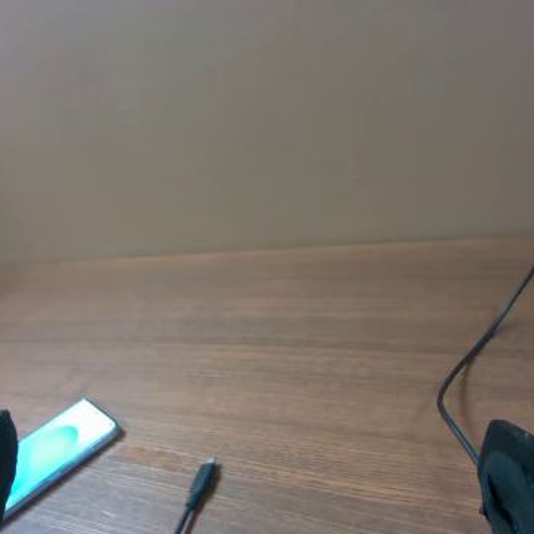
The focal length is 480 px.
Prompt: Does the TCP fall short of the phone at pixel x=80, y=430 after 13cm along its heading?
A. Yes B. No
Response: A

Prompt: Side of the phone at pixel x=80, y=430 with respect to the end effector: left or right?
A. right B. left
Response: B

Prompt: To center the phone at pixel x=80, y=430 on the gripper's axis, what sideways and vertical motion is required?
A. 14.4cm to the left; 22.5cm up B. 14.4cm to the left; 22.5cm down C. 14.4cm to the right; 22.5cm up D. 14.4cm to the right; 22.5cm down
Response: B

